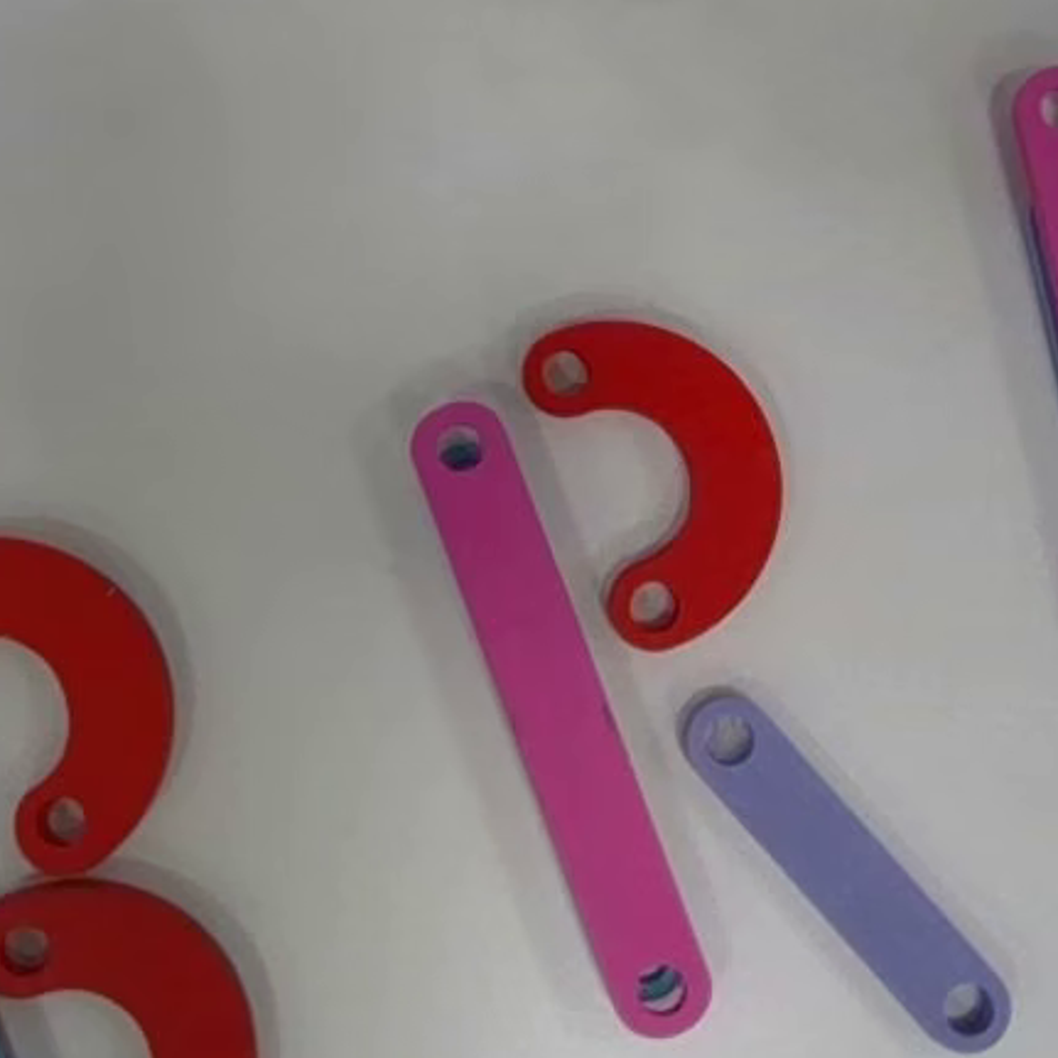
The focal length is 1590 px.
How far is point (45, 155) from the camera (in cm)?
33.3
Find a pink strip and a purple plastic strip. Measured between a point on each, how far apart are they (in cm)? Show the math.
Pink strip: at (514, 592), depth ≈ 31.5 cm
Purple plastic strip: at (799, 818), depth ≈ 31.7 cm
Difference across the image ≈ 7.3 cm
Depth difference = 31.7 - 31.5 = 0.2 cm
Total distance = √(difference across the image² + depth difference²) = √(7.3² + 0.2²) = 7.3 cm
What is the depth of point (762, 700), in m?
0.324
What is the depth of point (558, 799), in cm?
31.0
